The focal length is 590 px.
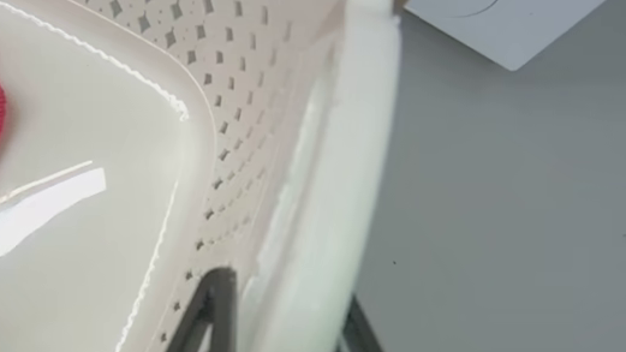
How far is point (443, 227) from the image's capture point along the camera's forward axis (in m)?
0.50

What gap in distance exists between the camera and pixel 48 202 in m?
0.26

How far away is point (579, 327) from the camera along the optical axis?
492 millimetres

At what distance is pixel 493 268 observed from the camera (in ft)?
1.63

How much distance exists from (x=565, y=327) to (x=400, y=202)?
0.550 ft

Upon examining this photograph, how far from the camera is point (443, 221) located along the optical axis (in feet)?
1.65

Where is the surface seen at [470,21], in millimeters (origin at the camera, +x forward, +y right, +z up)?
(518, 126, 125)

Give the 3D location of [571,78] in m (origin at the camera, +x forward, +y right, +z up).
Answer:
(0.575, 0.232, 0.086)

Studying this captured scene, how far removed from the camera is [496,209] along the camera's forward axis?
51.6 centimetres

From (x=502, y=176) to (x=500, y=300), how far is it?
10.9 cm

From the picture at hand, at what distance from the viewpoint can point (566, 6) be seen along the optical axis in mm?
461

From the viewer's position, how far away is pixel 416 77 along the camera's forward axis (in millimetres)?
539

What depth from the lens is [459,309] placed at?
478 millimetres

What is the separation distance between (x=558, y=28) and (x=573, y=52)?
0.11m

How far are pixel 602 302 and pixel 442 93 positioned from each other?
22.1cm

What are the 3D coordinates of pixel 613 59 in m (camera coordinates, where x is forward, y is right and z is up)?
(0.592, 0.277, 0.106)
